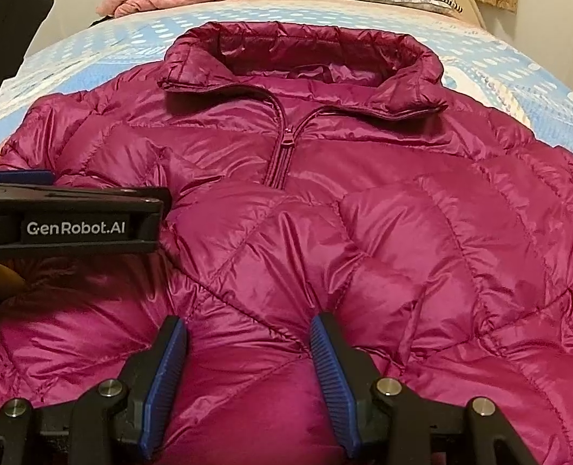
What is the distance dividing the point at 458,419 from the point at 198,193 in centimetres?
14.0

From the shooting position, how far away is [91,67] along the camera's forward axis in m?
0.398

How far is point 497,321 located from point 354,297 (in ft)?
0.210

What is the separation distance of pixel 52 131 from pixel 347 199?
222 millimetres

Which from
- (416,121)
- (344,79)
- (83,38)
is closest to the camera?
(416,121)

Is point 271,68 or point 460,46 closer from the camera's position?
point 271,68

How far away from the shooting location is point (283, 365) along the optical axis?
0.104m

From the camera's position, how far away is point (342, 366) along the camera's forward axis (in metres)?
0.085

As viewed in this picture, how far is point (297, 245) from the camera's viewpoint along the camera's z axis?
0.412 feet

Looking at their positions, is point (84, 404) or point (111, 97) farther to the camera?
point (111, 97)

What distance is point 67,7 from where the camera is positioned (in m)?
1.349

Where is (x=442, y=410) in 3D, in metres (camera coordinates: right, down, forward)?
(0.042, 0.045, 0.070)

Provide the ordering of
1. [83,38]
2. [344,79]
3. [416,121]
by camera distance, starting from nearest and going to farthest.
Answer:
1. [416,121]
2. [344,79]
3. [83,38]

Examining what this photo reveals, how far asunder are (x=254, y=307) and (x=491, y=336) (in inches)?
3.77

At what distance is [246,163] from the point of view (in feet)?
0.598

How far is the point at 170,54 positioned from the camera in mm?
220

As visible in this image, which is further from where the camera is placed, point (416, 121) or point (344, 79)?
point (344, 79)

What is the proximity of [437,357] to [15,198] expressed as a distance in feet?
0.500

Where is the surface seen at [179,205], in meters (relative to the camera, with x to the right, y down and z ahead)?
(-0.051, -0.013, 0.153)

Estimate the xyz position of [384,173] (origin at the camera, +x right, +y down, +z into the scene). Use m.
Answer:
(0.052, -0.031, 0.169)

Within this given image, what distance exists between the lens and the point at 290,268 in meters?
0.121

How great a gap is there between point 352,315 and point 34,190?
0.125 m

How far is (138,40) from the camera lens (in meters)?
0.516
